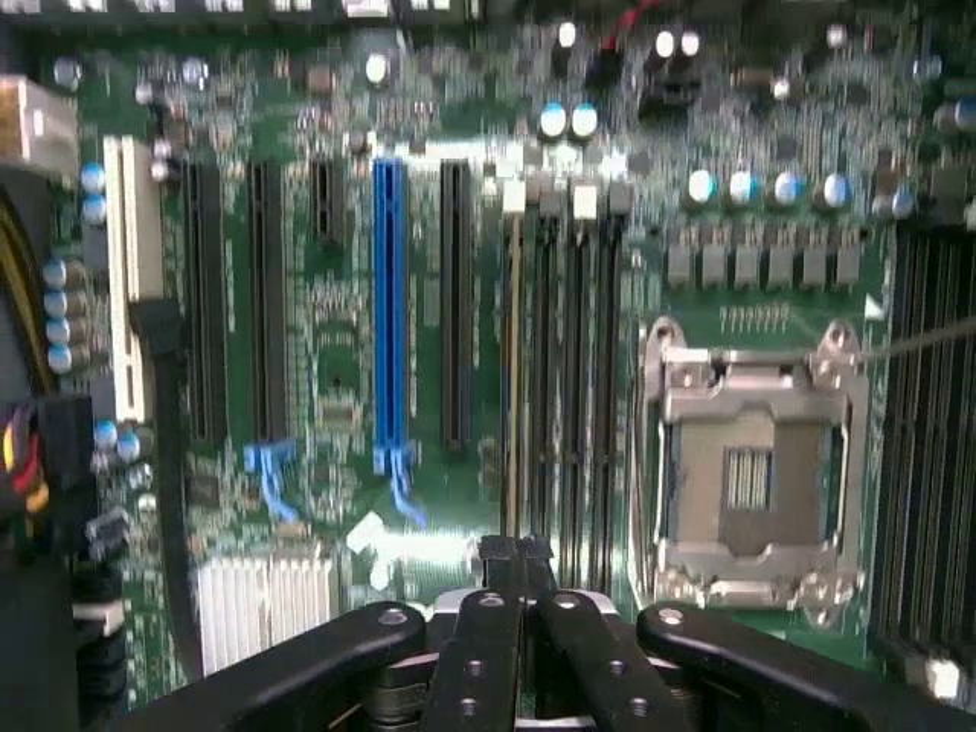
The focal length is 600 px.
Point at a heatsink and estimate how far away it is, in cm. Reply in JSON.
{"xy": [260, 601], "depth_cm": 19.8}
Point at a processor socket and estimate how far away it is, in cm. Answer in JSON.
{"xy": [754, 438], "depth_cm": 19.4}
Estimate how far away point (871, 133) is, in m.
0.187
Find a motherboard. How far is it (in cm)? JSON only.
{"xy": [534, 278], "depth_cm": 19.3}
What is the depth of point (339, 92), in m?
0.192
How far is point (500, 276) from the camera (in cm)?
19.5
